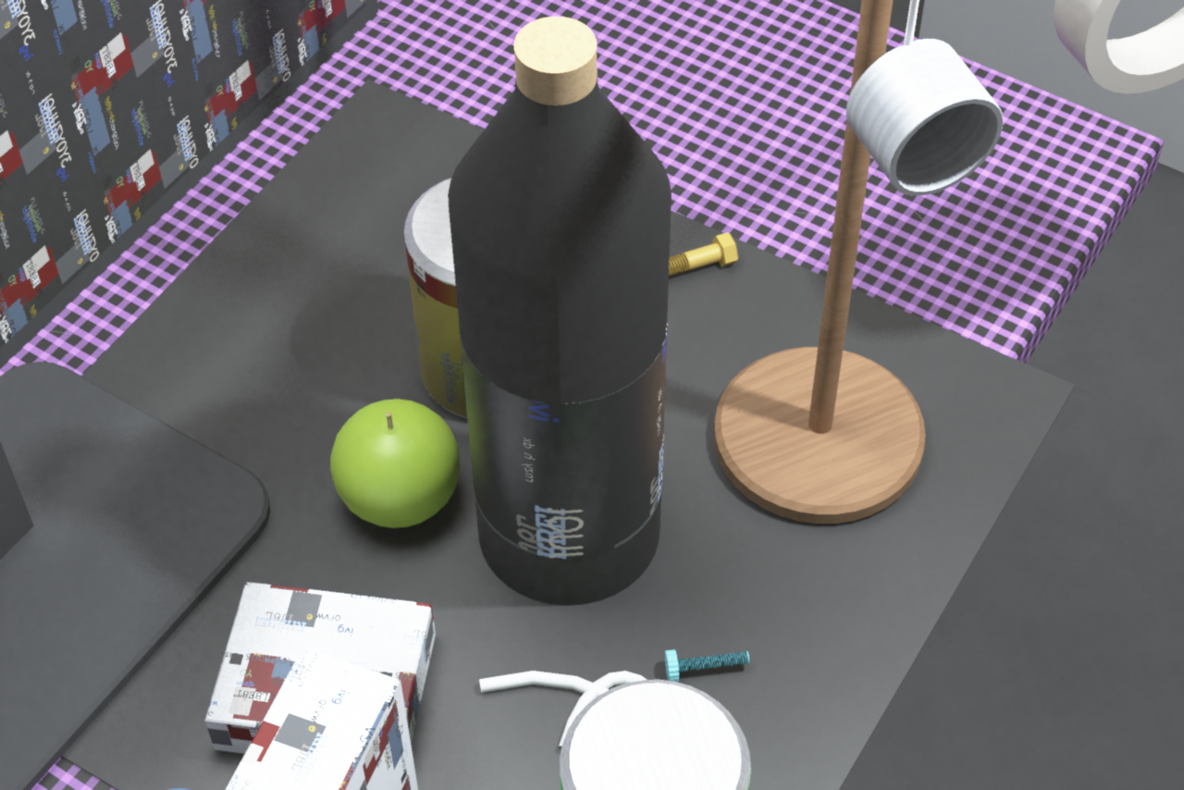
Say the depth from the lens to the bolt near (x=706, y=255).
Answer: 107.5 centimetres
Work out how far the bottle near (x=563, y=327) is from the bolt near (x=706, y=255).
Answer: 29.3 centimetres
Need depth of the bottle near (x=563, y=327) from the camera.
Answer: 79.5 centimetres
